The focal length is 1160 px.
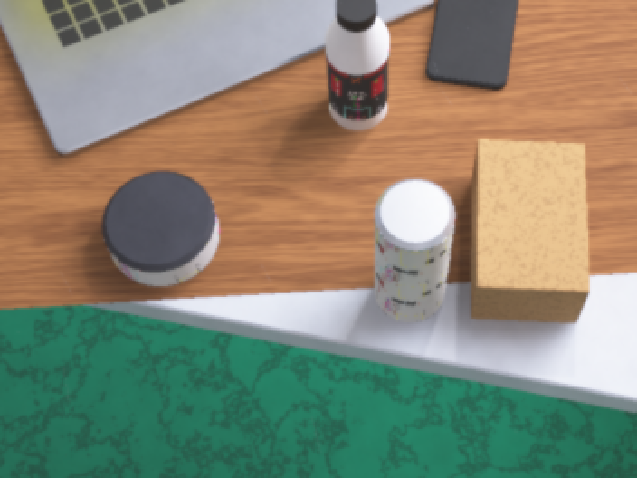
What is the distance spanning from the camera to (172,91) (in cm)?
95.6

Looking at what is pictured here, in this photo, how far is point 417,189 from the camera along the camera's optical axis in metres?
0.77

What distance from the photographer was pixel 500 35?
3.191 ft

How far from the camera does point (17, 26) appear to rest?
0.99 metres

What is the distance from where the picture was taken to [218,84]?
95.8 cm

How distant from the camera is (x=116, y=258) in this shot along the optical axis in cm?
87.1

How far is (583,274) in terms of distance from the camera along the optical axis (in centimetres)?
81.7

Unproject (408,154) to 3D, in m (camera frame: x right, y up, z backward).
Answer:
(0.072, 0.068, -0.935)

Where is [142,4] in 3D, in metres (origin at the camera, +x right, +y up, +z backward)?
(-0.149, 0.199, -0.996)

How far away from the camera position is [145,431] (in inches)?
67.39
